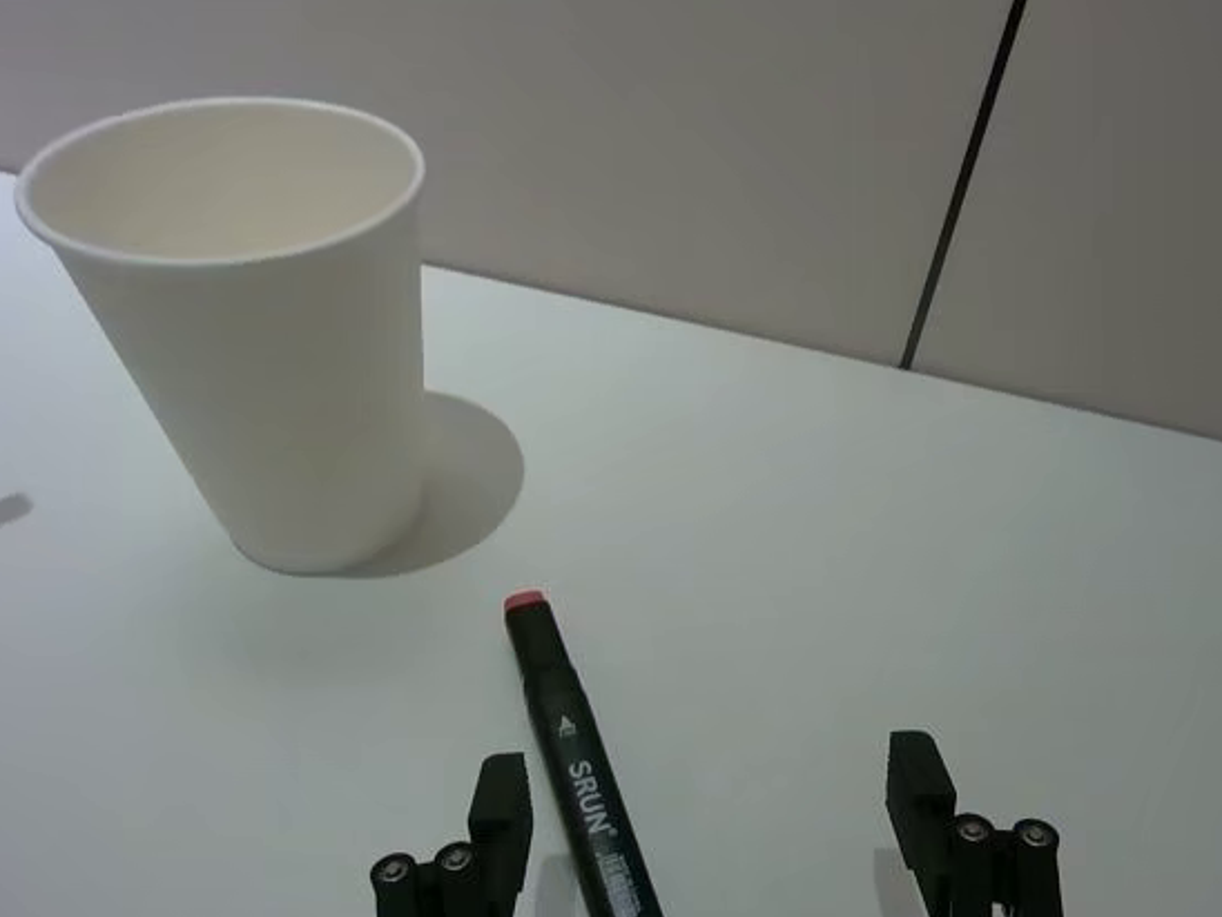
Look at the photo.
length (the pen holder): 148 millimeters
